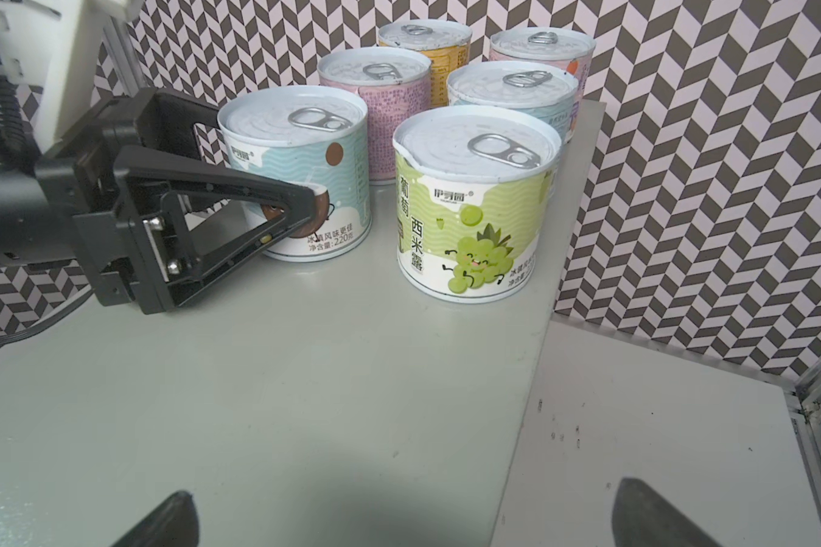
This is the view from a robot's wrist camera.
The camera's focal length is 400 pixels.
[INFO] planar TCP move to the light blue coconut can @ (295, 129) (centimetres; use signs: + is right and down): -3.7, -5.8
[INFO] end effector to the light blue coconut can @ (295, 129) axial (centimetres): 14.5
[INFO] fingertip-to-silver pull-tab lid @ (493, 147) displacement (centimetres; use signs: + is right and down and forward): 5.3, -5.5, 12.1
